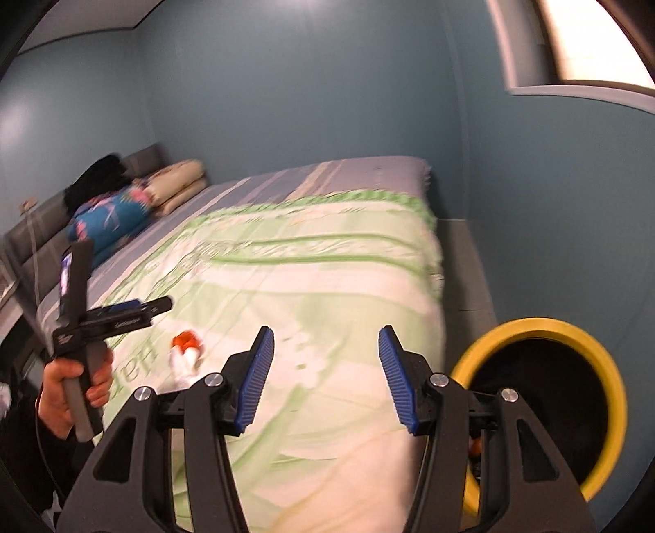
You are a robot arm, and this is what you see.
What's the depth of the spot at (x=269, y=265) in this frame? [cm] 57.4 cm.
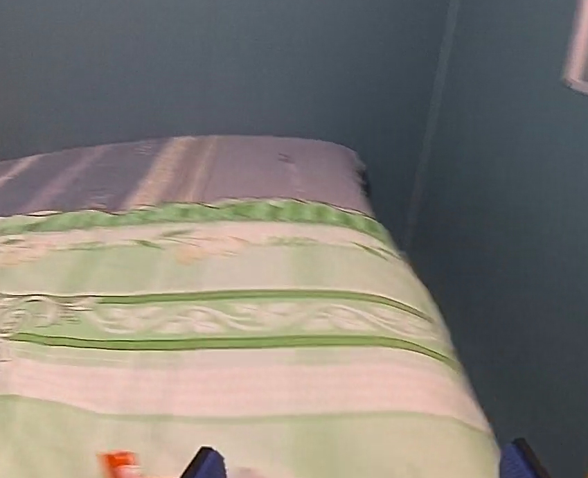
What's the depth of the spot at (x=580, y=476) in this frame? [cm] 55.8 cm.
